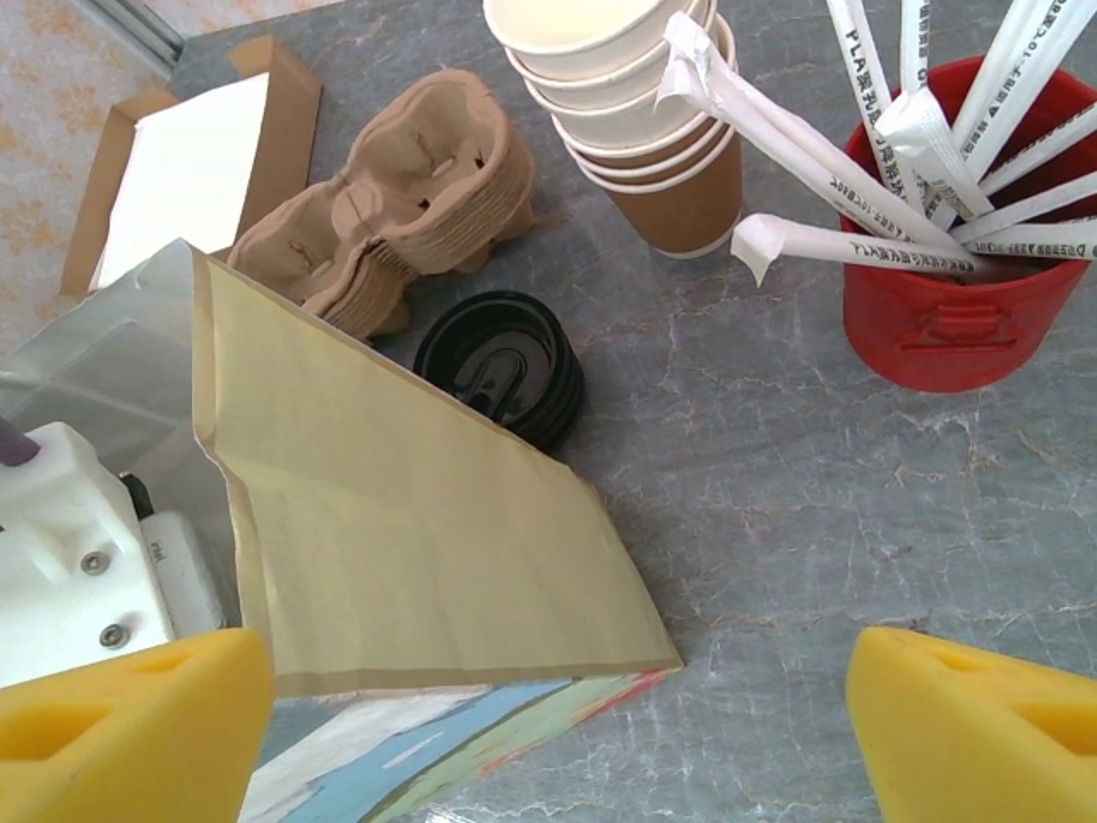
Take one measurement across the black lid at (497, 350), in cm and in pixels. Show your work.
Real size ~ 9.3 cm
Edge pixels: (443, 317), (579, 400)
Size in pixels = sqrt((579 - 443)**2 + (400 - 317)**2) = 159 px
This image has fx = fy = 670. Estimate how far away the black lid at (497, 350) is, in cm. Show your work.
Depth = focal length * real size / size in pixels = 670 * 9.3 / 159 = 39.2 cm
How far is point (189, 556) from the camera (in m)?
0.164
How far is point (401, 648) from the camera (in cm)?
14.0
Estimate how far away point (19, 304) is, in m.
0.680
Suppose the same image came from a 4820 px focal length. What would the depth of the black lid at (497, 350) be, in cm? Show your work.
Depth = focal length * real size / size in pixels = 4820 * 9.3 / 159 = 281.9 cm
